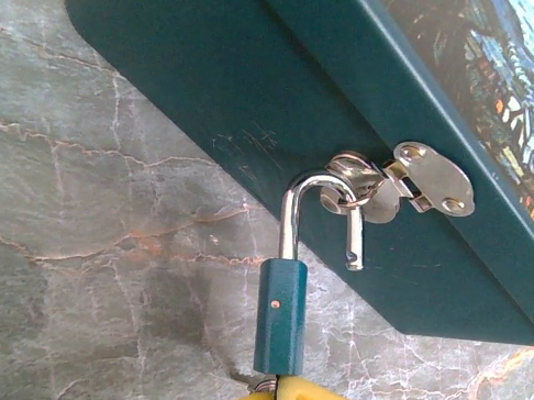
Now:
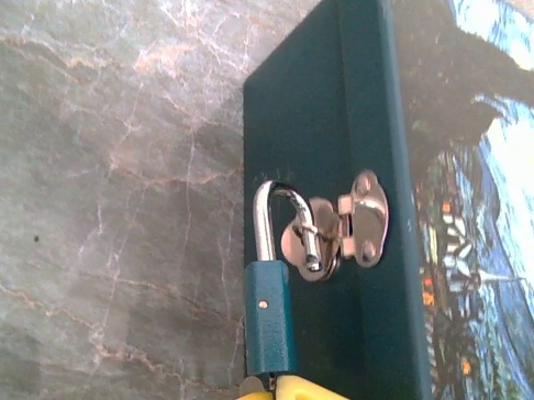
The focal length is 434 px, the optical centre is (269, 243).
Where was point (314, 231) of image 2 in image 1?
moved
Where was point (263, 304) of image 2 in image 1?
moved
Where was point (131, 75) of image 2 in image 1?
out of view
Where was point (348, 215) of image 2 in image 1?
moved
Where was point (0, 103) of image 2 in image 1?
out of view
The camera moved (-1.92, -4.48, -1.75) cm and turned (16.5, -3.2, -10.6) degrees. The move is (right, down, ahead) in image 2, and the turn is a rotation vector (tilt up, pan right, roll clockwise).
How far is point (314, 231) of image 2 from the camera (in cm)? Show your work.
Same point in image 1: it moved, so can't triangulate
Depth by eye ≈ 11.3 cm
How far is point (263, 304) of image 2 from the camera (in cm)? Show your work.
Same point in image 1: it moved, so can't triangulate
Depth by eye ≈ 9.3 cm
